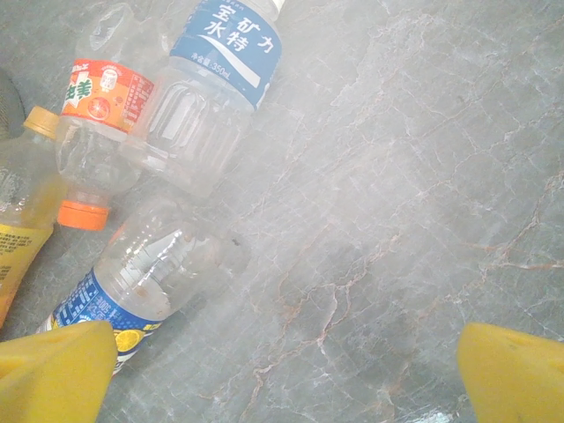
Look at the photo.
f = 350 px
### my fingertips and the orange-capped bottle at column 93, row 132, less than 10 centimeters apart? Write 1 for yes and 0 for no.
0

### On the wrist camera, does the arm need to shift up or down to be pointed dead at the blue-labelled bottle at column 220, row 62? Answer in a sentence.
For pointing at the blue-labelled bottle at column 220, row 62, the required shift in the wrist image is up.

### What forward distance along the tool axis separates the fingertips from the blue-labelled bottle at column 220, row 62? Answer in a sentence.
For the fingertips to be even with the blue-labelled bottle at column 220, row 62, the arm must advance 15.7 centimeters.

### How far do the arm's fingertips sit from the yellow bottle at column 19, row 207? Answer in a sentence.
The Euclidean distance from the gripper fingertips to the yellow bottle at column 19, row 207 is 23.6 centimeters.

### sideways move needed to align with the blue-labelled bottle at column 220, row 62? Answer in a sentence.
The left/right displacement of the blue-labelled bottle at column 220, row 62 relative to the tool tip is 4.0 centimeters left.

